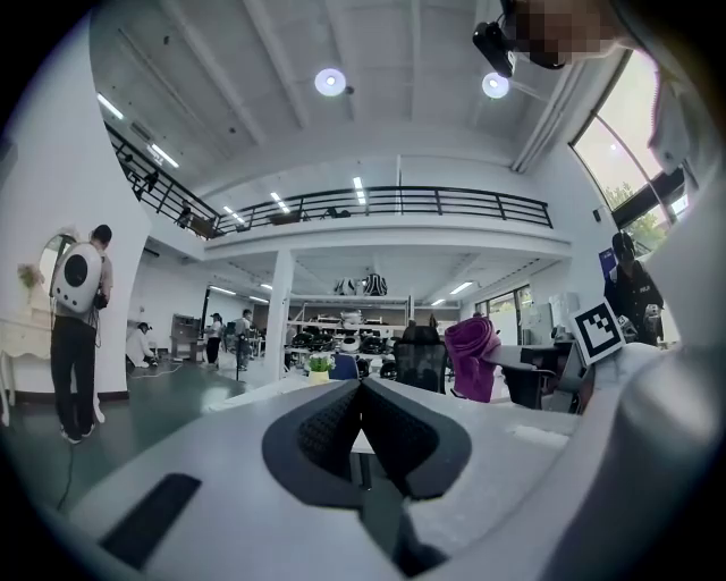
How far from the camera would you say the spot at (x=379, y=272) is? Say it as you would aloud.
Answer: four hundred twelve centimetres
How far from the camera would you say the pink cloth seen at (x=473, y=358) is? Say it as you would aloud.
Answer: twenty centimetres
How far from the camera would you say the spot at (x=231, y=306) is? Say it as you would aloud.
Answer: five hundred thirty-one centimetres
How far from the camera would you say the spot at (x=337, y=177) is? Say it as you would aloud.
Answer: five hundred thirty-six centimetres
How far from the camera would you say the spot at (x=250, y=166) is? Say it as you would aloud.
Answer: three hundred ninety centimetres
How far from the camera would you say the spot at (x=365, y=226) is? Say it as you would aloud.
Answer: two hundred fifty-two centimetres
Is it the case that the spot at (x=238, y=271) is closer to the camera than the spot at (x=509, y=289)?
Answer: no
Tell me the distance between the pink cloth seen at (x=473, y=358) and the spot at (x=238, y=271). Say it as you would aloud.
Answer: five hundred ninety-two centimetres
